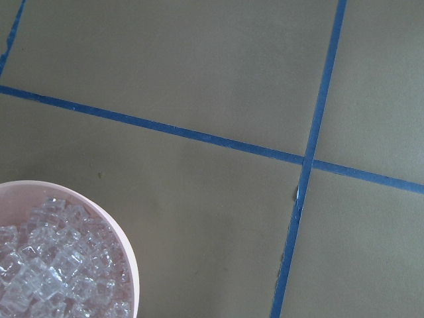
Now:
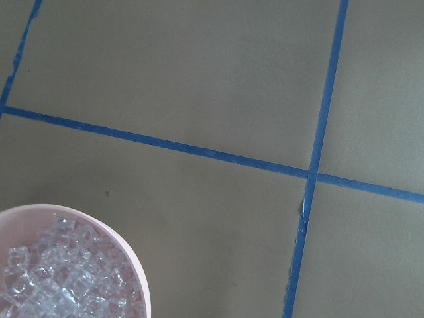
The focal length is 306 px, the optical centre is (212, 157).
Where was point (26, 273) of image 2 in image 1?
[14, 252]
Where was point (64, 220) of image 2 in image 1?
[54, 200]
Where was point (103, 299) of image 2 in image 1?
[91, 280]
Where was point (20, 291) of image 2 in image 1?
[7, 269]
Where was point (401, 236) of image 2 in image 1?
[395, 225]
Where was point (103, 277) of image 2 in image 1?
[92, 258]
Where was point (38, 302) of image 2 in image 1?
[25, 281]
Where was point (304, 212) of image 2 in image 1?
[298, 198]
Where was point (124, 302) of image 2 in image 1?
[112, 283]
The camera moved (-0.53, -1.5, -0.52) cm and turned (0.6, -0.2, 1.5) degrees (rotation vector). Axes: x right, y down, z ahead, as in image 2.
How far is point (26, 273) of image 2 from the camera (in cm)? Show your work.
Match in image 1: (14, 252)
Lens distortion: small
Without the rotation = (14, 252) rotated by (-0.6, 0.2, -1.5) degrees = (17, 260)
Shift in y = 260 − 273 = -13 px
Pixels from centre = 260 − 157 = 103 px
Depth = (focal length × move down − pixels from centre × move ahead) ÷ shift = (306 × (-1.5) − 103 × (-0.52)) ÷ (-13) = (-459 − (-53.56)) ÷ (-13) = -405.44 ÷ (-13) = 31.2 cm
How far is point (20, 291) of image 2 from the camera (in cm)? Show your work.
Match in image 1: (7, 269)
Lens distortion: small
Without the rotation = (7, 269) rotated by (-0.6, 0.2, -1.5) degrees = (11, 278)
Shift in y = 278 − 291 = -13 px
Pixels from centre = 278 − 157 = 121 px
Depth = (focal length × move down − pixels from centre × move ahead) ÷ shift = (306 × (-1.5) − 121 × (-0.52)) ÷ (-13) = (-459 − (-62.92)) ÷ (-13) = -396.08 ÷ (-13) = 30.5 cm
